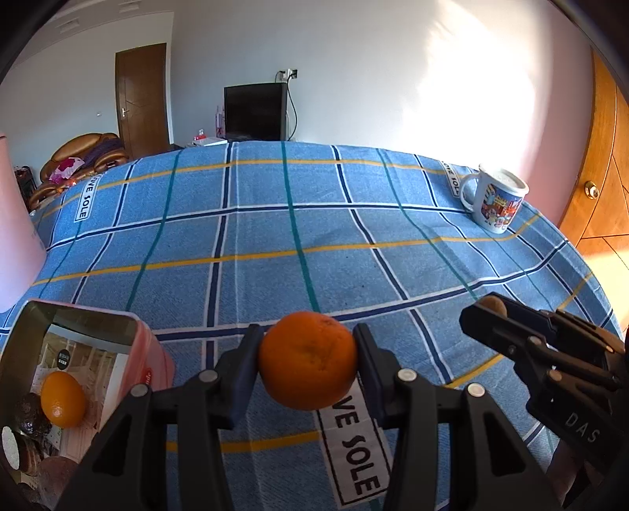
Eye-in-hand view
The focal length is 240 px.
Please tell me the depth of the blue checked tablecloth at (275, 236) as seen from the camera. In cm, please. About 24.3 centimetres from the camera.
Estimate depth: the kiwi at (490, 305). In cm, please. Around 11.0 centimetres.
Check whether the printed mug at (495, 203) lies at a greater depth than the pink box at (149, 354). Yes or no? Yes.
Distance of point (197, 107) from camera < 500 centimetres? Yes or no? Yes.
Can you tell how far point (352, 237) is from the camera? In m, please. Somewhere near 0.250 metres.
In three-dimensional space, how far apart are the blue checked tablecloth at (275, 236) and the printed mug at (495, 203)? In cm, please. I get 33.7 centimetres.
